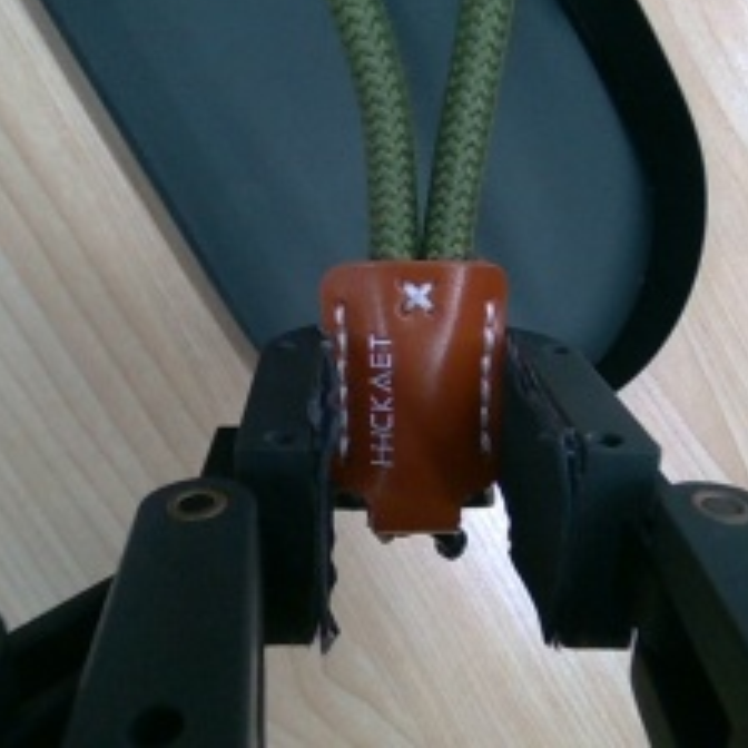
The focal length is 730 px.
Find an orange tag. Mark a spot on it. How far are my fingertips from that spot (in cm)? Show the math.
Where the fingertips would meet: at (410, 389), depth ≈ 11.2 cm
Orange tag: at (409, 312), depth ≈ 9.4 cm
Forward = object depth − fingertip depth = 9.4 − 11.2 = -1.8 cm
Right of the fingertips ≈ -0.2 cm
Down from the fingertips ≈ -1.1 cm
Total distance = √(forward² + right² + down²) = √((-1.8)² + (-0.2)² + (-1.1)²) = 2.1 cm
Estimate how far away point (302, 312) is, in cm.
24.0
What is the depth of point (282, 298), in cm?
23.9
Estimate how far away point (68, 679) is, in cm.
6.4
